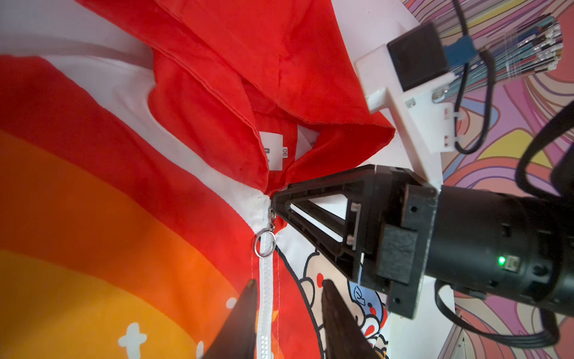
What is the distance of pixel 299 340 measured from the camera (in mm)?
187

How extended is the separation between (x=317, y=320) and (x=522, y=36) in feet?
1.673

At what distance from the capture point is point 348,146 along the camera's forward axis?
0.209 m

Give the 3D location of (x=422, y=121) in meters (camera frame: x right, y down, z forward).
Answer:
(0.084, -0.032, 0.125)

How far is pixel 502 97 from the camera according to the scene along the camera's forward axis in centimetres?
46.9

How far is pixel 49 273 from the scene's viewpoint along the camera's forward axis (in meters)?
0.093

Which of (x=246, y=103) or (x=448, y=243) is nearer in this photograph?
(x=448, y=243)

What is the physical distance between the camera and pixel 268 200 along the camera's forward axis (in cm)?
17.5

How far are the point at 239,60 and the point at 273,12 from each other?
0.082 metres

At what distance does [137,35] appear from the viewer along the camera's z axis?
0.342ft

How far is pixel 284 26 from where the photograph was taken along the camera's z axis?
19.4 centimetres

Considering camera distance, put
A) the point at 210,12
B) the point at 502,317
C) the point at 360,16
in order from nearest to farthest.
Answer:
the point at 210,12 < the point at 360,16 < the point at 502,317

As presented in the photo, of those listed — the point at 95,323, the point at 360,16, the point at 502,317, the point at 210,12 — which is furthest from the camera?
the point at 502,317

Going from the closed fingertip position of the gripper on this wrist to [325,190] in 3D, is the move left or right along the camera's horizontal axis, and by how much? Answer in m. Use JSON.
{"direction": "right", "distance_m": 0.029}

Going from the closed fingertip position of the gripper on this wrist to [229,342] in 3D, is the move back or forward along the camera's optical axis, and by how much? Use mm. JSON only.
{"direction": "back", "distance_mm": 34}

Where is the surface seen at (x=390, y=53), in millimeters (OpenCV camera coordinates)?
(65, -73, 126)

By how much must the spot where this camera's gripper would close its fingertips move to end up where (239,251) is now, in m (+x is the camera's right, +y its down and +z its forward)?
(-0.037, 0.004, 0.061)

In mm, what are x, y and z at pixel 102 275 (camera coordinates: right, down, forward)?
(-96, 48, 104)

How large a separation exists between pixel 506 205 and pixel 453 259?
0.136 feet

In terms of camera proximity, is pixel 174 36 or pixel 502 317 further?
pixel 502 317

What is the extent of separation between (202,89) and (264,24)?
3.59 inches

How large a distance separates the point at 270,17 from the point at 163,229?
7.22 inches

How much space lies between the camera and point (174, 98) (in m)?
0.123

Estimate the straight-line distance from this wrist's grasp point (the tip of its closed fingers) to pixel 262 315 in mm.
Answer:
90

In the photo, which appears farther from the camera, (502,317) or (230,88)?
(502,317)

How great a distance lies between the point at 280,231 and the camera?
0.184 metres

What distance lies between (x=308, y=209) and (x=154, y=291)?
11.4 cm
